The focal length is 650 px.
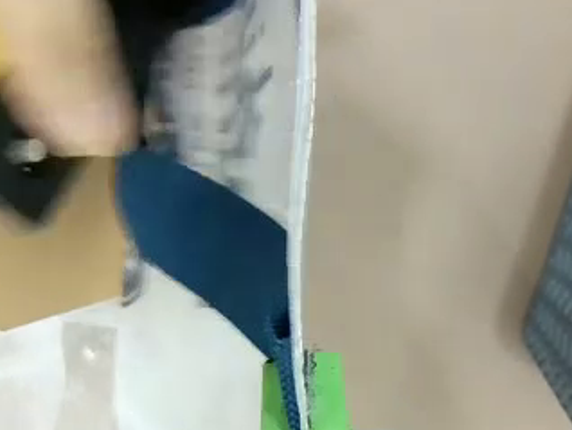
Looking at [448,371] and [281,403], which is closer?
[281,403]

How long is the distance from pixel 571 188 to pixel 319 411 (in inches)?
11.18

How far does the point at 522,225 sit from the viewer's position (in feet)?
1.173

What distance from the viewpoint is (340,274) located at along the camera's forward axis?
0.367m

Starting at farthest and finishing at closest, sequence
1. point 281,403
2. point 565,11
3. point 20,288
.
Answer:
point 565,11 → point 20,288 → point 281,403

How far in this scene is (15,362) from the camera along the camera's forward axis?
386mm

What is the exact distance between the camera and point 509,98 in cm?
34.8

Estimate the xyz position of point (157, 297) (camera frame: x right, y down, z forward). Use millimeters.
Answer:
(-76, 48, 373)

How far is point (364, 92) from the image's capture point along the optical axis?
0.353m

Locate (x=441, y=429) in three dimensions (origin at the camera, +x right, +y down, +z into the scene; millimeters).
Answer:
(95, 132, 377)

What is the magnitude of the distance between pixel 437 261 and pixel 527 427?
0.414 ft

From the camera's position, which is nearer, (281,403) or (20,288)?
(281,403)

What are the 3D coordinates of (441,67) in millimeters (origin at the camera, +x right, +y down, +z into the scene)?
(85, -83, 348)

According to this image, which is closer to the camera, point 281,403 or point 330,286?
point 281,403

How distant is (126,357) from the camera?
1.246 ft

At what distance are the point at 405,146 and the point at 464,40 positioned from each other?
0.227 ft

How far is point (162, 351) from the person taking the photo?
378 millimetres

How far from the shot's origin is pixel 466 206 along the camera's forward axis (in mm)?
358

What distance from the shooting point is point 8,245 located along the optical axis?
0.229 meters

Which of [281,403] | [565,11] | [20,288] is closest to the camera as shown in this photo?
[281,403]

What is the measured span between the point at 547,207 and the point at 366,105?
12.1 centimetres

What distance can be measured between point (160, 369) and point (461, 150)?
0.218m

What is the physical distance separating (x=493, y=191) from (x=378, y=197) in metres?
0.066
